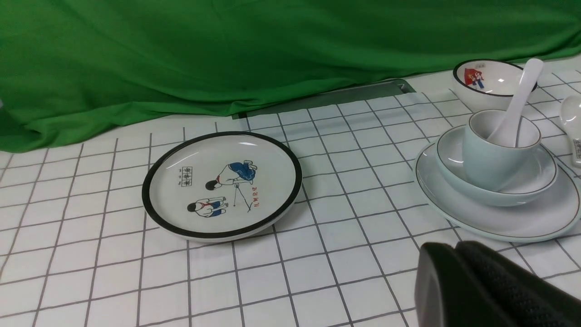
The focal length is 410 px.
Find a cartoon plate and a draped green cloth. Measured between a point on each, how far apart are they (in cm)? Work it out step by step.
Cartoon plate: pixel (223, 182), depth ≈ 50.7 cm
Draped green cloth: pixel (114, 62), depth ≈ 58.5 cm
Gap across the image ≈ 23.6 cm
Depth gap = 58.5 - 50.7 = 7.8 cm
Total distance = √(gap across the image² + depth gap²) = √(23.6² + 7.8²) = 24.9 cm
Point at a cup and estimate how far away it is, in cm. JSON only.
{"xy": [493, 160], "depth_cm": 43.6}
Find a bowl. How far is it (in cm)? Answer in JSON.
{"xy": [487, 77], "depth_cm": 64.6}
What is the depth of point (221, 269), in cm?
41.8
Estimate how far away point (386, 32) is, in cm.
64.2
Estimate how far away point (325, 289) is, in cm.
39.6
